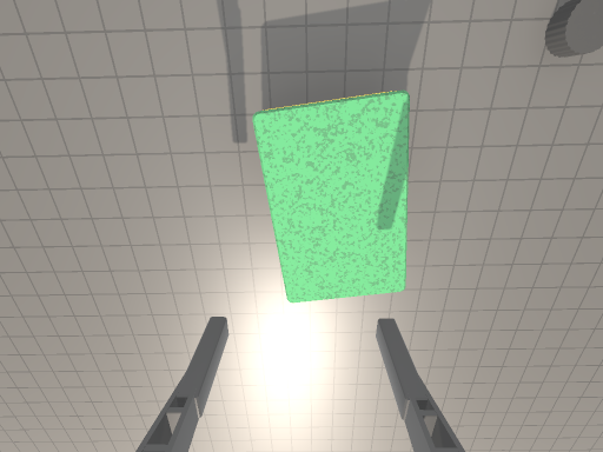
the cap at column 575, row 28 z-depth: 12 centimetres
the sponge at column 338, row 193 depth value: 13 centimetres
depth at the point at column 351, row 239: 14 centimetres
